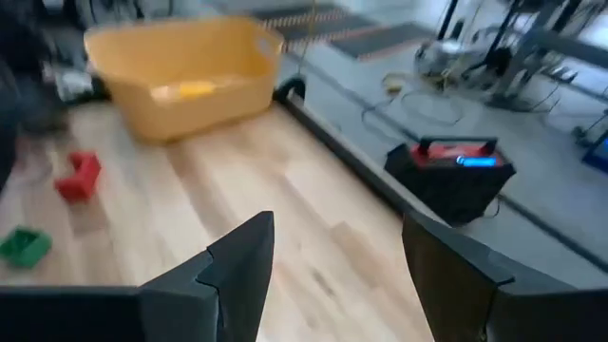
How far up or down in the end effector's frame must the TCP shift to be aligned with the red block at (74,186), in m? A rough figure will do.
Down by 0.09 metres.
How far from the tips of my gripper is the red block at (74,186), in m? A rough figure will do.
Roughly 0.40 metres.
